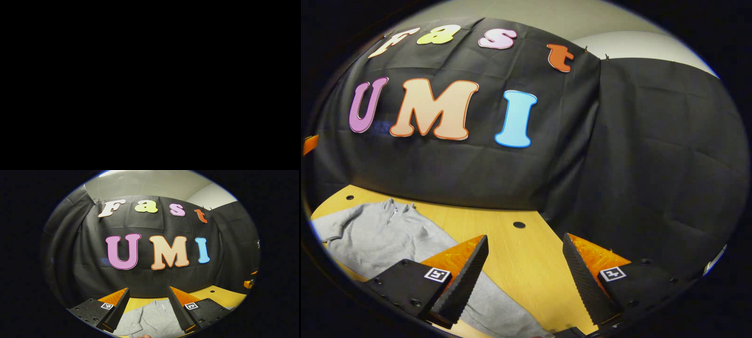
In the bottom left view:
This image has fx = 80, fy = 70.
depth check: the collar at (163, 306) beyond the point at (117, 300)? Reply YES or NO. YES
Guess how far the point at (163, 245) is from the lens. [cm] Approx. 58.3 cm
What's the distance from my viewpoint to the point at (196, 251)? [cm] Approx. 59.3 cm
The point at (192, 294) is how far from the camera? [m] Approx. 0.501 m
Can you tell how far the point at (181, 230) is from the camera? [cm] Approx. 63.2 cm
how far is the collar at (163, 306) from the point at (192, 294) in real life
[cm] Approx. 31.0 cm
